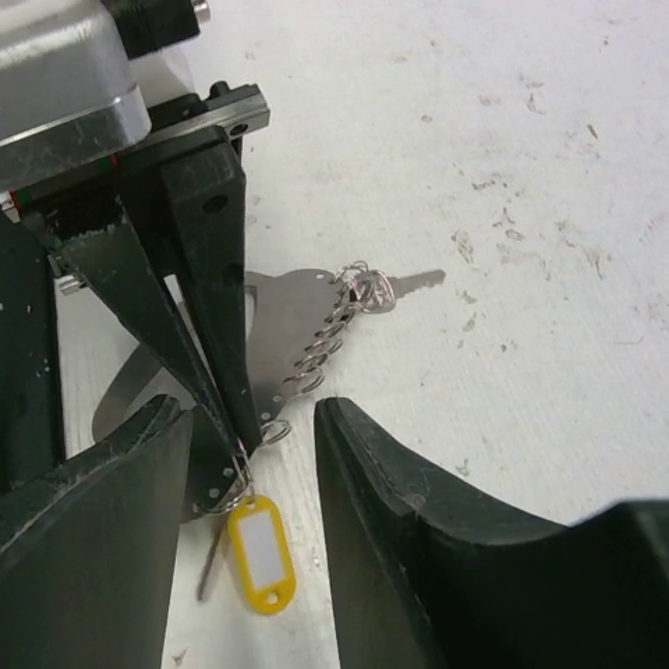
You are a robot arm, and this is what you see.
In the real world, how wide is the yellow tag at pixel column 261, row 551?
That'd be about 23 mm.
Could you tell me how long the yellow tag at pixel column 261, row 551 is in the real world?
It's 47 mm long.
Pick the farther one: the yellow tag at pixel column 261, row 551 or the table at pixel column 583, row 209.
It's the table.
